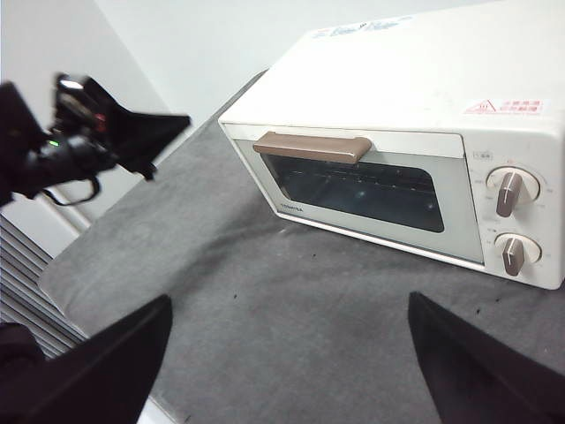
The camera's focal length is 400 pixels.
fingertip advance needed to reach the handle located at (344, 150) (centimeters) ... 25
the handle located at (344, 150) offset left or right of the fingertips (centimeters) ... right by 5
